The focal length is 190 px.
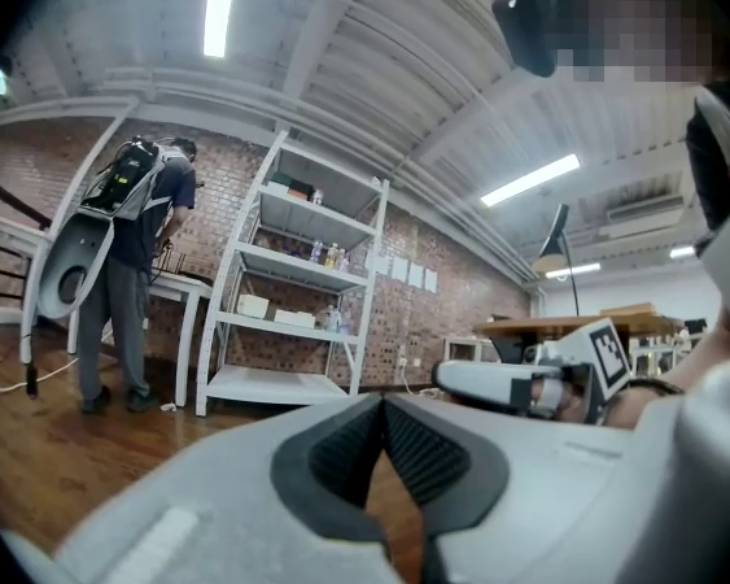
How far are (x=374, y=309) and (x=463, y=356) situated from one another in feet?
5.058

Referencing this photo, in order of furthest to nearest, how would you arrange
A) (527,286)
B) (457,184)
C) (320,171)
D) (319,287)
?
(527,286) → (457,184) → (319,287) → (320,171)

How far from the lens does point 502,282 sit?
3358 mm

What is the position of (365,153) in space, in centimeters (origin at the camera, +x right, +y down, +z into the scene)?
(-0.6, -155.1, 195.0)

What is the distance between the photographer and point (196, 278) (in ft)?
4.081

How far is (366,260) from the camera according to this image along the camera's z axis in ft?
6.679

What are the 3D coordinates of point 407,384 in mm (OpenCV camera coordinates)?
(484, 1052, 2057)

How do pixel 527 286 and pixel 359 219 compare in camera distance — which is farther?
pixel 527 286

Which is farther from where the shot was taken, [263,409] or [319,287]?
[319,287]

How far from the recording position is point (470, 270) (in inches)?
112.16

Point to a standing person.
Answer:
(126, 269)

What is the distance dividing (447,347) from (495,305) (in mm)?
1612

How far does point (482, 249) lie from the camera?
3.133m

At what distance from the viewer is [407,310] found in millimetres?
2179

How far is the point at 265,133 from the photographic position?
1668mm

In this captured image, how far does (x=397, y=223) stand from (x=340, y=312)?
126.8 centimetres

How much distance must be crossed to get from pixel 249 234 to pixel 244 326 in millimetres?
776

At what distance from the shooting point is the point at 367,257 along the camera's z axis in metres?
2.040
